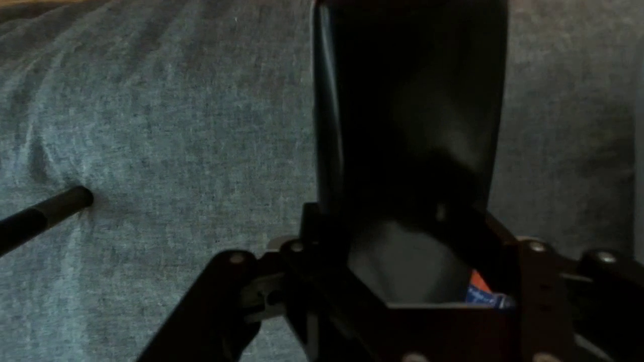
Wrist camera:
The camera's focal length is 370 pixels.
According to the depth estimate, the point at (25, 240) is 24.5 cm from the camera.
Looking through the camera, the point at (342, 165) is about 14.1 cm away.
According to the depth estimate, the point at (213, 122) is 26.1 cm from the camera.
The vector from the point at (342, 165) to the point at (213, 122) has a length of 15.2 cm.
